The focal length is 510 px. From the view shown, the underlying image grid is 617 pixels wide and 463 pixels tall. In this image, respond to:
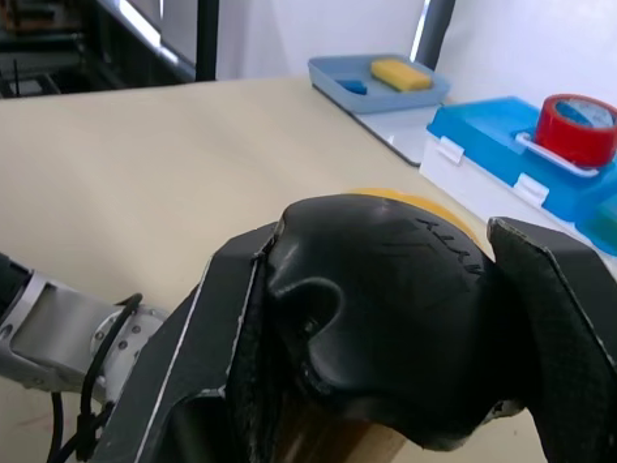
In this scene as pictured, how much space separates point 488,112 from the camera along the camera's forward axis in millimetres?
633

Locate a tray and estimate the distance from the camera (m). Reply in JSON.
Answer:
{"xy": [373, 85], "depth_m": 0.855}

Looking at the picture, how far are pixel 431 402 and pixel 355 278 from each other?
19 mm

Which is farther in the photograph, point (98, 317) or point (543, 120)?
point (543, 120)

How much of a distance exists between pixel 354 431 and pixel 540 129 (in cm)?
57.5

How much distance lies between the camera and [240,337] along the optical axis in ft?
0.206

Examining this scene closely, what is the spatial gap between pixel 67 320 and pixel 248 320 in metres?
0.282

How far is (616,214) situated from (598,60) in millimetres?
401

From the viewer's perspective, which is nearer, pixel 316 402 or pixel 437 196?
pixel 316 402

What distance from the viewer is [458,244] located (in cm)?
7.7

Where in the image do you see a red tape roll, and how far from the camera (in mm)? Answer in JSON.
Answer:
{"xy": [581, 132], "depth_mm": 534}

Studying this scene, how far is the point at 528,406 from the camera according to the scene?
7.5cm

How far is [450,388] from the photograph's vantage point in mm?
66

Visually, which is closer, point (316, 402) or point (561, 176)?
point (316, 402)

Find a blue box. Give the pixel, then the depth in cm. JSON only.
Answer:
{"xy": [510, 164], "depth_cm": 54.9}

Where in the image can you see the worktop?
(119,170)

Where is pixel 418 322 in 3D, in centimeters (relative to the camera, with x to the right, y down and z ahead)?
(1.5, 1.2, 6.8)

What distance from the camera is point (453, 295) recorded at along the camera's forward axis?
2.80 inches

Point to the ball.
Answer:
[411, 200]

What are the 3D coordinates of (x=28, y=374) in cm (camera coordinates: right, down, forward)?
(-15.6, 8.0, 29.8)

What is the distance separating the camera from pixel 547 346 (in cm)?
6.9

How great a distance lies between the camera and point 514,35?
0.862 m
